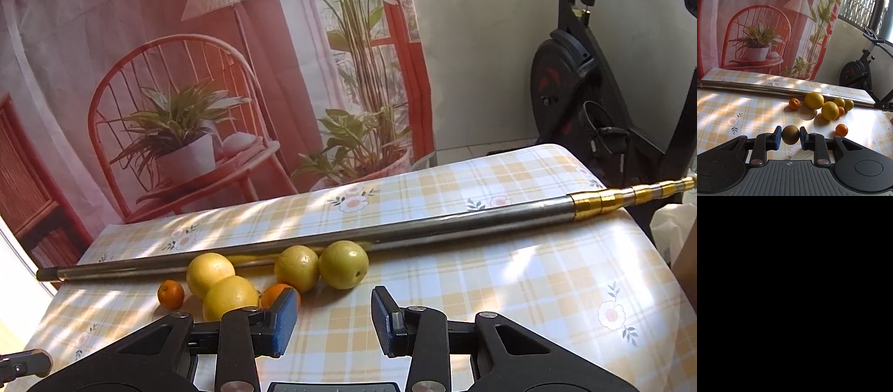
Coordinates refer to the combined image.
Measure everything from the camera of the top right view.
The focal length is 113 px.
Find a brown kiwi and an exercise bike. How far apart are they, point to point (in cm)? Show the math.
Brown kiwi: pixel (790, 134), depth ≈ 13.5 cm
Exercise bike: pixel (861, 72), depth ≈ 104.7 cm
Difference in the image plane ≈ 87.9 cm
Depth difference = 104.7 − 13.5 = 91.2 cm
Distance = √(difference in the image plane² + depth difference²) = √(87.9² + 91.2²) = 126.7 cm
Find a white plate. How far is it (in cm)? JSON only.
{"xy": [802, 154], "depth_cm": 21.7}
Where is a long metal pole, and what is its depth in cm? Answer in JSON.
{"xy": [746, 86], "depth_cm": 33.7}
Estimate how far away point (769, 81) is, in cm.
43.1
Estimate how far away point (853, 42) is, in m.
1.22
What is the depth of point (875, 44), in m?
0.82
